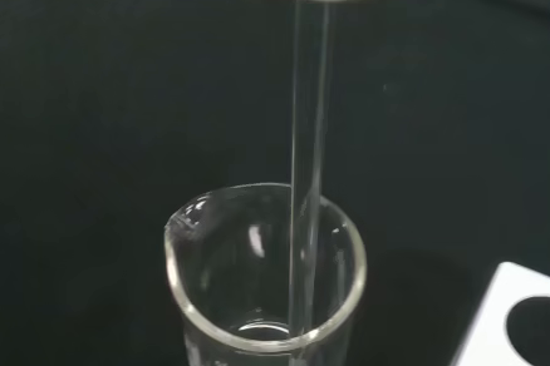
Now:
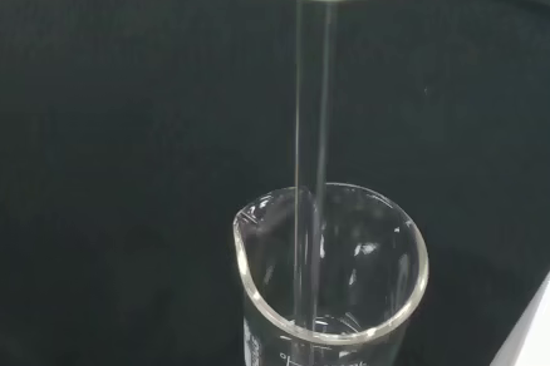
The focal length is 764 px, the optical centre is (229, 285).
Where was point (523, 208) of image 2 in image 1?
[484, 205]
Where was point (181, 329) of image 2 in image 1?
[130, 336]
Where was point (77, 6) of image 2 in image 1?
[32, 7]
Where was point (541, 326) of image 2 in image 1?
[485, 328]
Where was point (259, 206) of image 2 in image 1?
[195, 207]
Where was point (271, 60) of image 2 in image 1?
[229, 58]
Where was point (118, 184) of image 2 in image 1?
[69, 188]
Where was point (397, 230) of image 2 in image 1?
[336, 230]
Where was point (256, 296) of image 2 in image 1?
[188, 306]
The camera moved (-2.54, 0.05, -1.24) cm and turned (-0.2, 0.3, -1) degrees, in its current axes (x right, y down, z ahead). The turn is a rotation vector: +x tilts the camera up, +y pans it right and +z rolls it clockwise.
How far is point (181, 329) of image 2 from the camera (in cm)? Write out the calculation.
Match in image 1: (130, 336)
Lens distortion: small
Without the rotation = (130, 336) rotated by (0.2, -0.3, 1) degrees = (125, 332)
Parallax in x = 125 - 181 = -56 px
Pixels from centre = 125 - 229 = -104 px
Depth = (focal length * move right - pixels from centre * move ahead) / parallax = (764 * (-2.54) - (-104) * (-1.24)) / (-56) = (-1940.56 - 128.96) / (-56) = -2069.52 / (-56) = 37.0 cm
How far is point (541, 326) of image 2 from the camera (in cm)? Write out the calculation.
Match in image 1: (485, 328)
Lens distortion: small
Without the rotation = (485, 328) rotated by (0.2, -0.3, 1) degrees = (480, 330)
Parallax in x = 480 - 541 = -61 px
Pixels from centre = 480 - 229 = 251 px
Depth = (focal length * move right - pixels from centre * move ahead) / parallax = (764 * (-2.54) - 251 * (-1.24)) / (-61) = (-1940.56 - (-311.24)) / (-61) = -1629.32 / (-61) = 26.7 cm
